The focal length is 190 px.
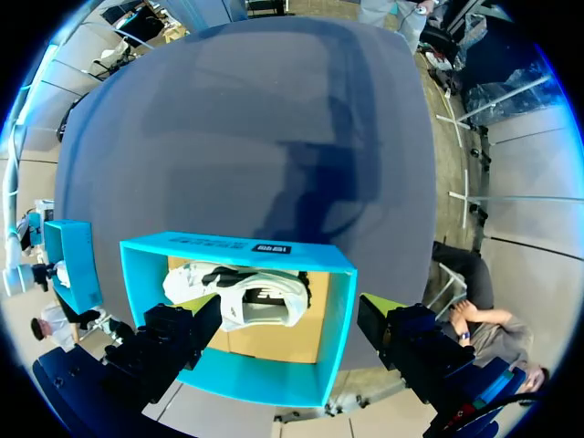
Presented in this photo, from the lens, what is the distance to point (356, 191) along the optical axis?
34.7cm

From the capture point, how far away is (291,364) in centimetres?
36.6

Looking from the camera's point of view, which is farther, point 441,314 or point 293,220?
point 441,314

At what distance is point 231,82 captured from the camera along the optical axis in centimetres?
34.0

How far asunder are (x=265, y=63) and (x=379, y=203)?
40.4 centimetres

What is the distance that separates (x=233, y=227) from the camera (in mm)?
363

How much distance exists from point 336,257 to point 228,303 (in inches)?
6.73

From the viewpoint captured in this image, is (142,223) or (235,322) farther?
(142,223)

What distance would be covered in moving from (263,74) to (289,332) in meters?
0.573

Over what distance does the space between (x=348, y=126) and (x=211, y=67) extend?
37.5cm

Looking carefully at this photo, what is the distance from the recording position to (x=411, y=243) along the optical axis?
13.72 inches

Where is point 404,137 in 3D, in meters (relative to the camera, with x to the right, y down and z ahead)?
(0.245, -0.185, 0.332)

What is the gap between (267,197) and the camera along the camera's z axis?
0.355 m

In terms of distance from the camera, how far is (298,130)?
1.126 feet

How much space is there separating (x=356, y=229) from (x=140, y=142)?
1.852 ft

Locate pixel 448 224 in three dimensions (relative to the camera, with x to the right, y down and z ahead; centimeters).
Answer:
(115.9, 0.5, 106.9)

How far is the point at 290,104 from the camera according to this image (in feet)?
1.113

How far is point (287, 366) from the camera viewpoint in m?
0.358

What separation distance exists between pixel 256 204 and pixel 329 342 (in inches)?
11.09

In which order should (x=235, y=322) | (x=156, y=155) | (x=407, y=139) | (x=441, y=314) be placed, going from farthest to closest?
(x=441, y=314) → (x=156, y=155) → (x=407, y=139) → (x=235, y=322)

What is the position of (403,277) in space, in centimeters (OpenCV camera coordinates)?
(24.4, 11.8, 35.4)

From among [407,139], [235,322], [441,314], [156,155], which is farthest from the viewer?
[441,314]
